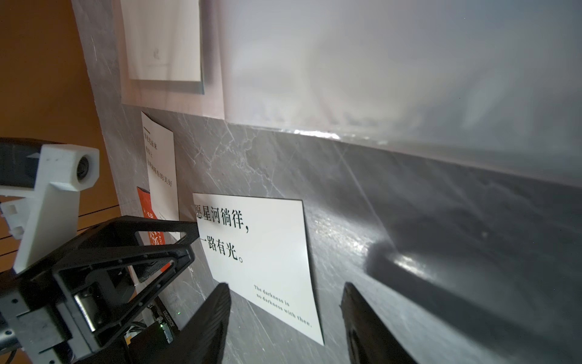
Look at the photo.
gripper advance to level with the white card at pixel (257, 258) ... 5.7cm.
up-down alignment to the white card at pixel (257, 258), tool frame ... Down: 4.0cm.
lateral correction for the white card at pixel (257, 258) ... Left.
